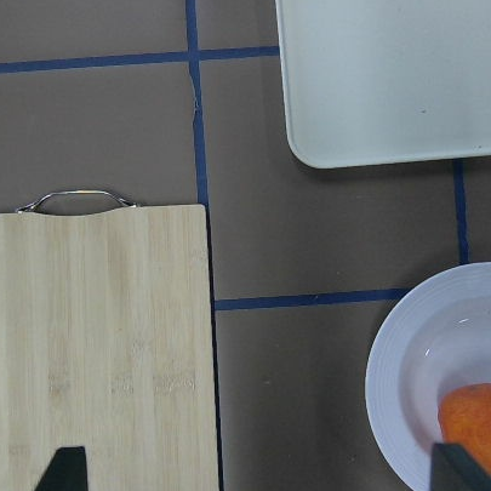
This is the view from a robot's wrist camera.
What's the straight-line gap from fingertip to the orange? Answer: 0.386m
